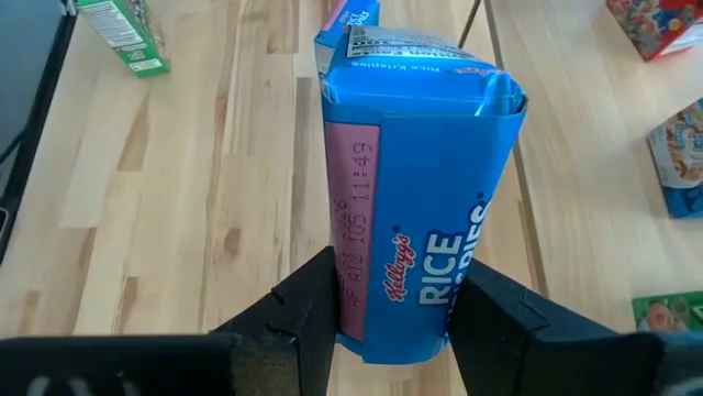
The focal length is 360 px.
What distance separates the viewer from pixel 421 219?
0.07 metres

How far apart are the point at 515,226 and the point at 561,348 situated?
1.294ft

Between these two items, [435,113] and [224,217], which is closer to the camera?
[435,113]

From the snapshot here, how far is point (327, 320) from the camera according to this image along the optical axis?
8.4 centimetres

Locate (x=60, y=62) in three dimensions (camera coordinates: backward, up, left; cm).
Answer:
(-47.8, 18.5, 40.4)

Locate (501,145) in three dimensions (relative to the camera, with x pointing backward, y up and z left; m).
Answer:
(-0.069, 0.010, -0.028)

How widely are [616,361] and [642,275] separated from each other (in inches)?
10.70

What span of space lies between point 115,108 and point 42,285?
0.23m

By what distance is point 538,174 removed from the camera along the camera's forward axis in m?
0.27

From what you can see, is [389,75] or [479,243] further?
[479,243]

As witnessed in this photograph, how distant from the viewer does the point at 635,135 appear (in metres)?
0.28

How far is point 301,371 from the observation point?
6.3 centimetres

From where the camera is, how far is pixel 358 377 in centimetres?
35.8

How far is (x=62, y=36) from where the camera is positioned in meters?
0.49

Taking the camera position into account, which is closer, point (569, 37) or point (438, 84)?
point (438, 84)

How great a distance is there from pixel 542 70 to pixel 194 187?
38.4 centimetres

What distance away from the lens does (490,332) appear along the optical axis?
70 millimetres

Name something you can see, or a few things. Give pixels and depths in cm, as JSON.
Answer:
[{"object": "blue box", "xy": [423, 209], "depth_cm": 7.4}]
